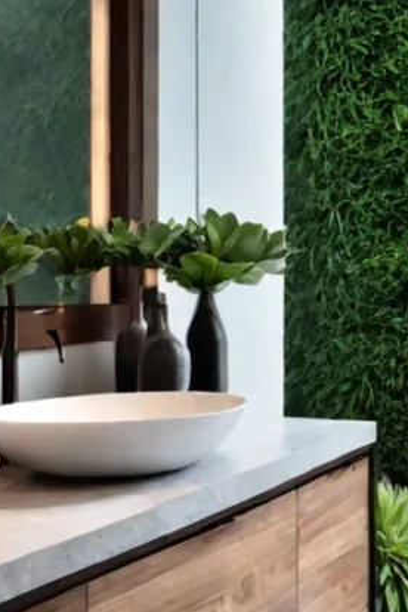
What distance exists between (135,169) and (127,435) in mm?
1259

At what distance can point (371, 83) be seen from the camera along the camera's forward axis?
4378mm

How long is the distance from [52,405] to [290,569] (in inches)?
19.8

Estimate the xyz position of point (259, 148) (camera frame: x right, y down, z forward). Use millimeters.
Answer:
(150, -424, 3639)

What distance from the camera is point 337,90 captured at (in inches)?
174

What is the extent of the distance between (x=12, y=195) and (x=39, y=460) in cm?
86

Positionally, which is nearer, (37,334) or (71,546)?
(71,546)

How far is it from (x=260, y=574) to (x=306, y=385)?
229 centimetres

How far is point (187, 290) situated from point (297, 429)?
0.42 m

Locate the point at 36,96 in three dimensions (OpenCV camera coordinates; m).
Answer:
(-0.36, -0.44, 2.85)

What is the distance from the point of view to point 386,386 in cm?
443

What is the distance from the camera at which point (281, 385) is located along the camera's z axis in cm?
362

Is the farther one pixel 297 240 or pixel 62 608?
pixel 297 240

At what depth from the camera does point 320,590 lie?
8.47 feet

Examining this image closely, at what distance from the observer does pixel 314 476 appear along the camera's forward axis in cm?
253

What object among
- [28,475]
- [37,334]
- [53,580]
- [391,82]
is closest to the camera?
[53,580]

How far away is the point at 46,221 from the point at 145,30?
59 cm

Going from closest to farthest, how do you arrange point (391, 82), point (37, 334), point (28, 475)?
1. point (28, 475)
2. point (37, 334)
3. point (391, 82)

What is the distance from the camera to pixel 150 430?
2042mm

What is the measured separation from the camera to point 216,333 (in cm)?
290

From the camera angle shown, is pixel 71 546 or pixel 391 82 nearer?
pixel 71 546

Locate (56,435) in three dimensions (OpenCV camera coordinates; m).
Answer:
(-0.22, 0.19, 2.01)

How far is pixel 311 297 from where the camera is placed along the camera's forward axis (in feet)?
14.9
